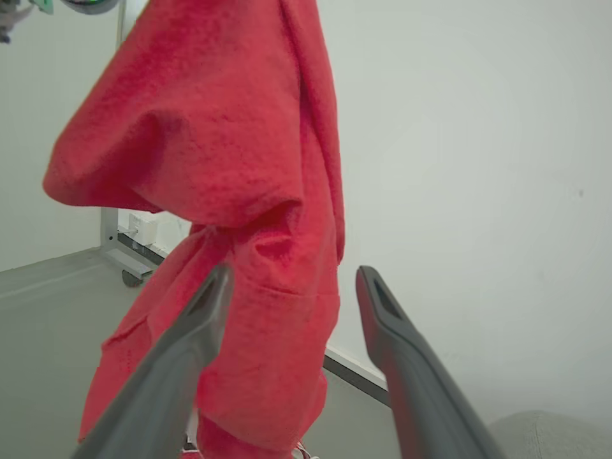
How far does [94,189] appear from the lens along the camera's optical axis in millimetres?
126

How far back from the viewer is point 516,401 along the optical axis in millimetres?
607

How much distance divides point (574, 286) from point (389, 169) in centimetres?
39.3

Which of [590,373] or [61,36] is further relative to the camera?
[61,36]

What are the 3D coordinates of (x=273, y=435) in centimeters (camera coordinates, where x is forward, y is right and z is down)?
(13.7, -1.5, 9.6)

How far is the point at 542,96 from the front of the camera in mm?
518

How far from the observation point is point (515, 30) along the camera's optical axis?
0.521 m

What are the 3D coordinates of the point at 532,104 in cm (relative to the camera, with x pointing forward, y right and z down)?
(52.8, 37.5, -20.8)

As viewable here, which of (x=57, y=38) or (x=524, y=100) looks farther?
(x=57, y=38)

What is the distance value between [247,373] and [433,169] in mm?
585

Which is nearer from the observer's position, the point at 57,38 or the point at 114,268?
the point at 57,38

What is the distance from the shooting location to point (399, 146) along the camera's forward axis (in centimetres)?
63.9

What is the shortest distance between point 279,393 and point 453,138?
1.936ft

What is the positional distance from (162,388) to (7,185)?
880 mm

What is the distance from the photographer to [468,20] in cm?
54.9

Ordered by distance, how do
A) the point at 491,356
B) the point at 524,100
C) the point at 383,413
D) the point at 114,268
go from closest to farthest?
the point at 524,100 → the point at 491,356 → the point at 383,413 → the point at 114,268

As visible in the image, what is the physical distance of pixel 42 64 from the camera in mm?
647

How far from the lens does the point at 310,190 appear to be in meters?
0.143

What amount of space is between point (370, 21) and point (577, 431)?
2.405 feet

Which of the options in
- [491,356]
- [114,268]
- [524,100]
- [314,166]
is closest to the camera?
[314,166]

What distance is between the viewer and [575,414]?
558mm

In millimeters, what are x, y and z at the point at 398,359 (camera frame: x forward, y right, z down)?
(71, 22, 31)

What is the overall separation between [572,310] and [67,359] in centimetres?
103.3
